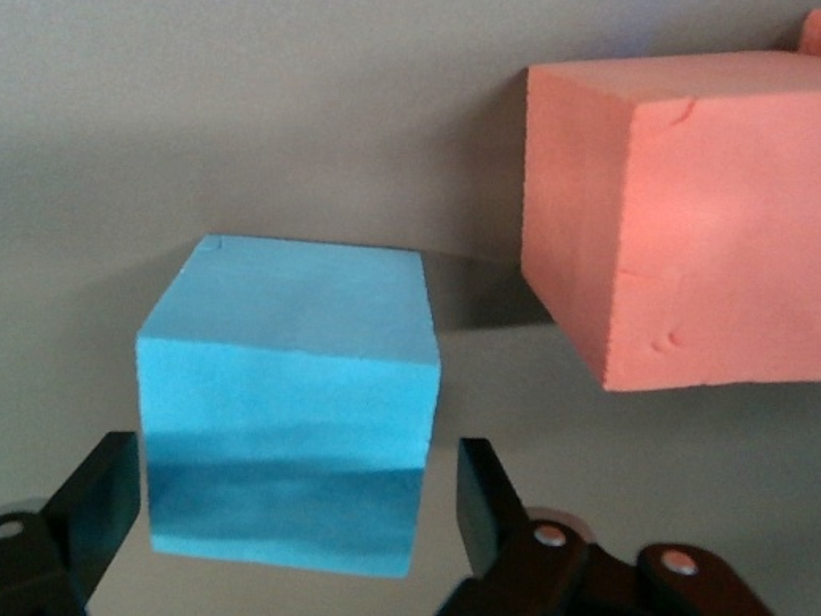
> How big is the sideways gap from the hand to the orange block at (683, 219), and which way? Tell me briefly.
Probably 7.3 cm right.
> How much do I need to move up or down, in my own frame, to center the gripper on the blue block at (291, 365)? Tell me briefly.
Estimate: 4.2 cm up.
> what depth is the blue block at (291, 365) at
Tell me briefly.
It's about 12.0 cm away.
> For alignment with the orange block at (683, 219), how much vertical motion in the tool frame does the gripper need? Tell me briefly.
7.1 cm up relative to the gripper axis.
